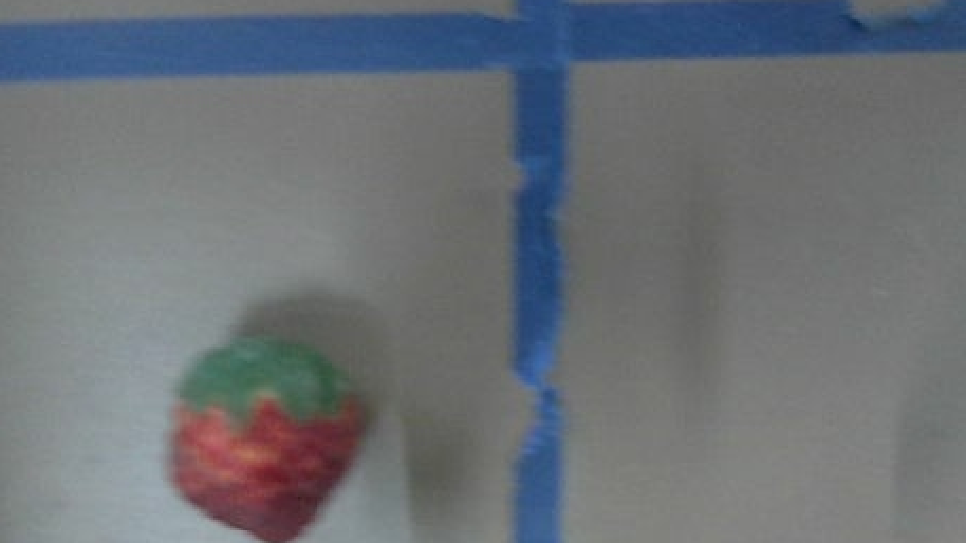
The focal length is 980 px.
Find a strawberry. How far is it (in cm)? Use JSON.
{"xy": [269, 419], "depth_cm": 15.6}
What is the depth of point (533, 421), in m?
0.185
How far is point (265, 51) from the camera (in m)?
0.169
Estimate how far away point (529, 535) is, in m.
0.191
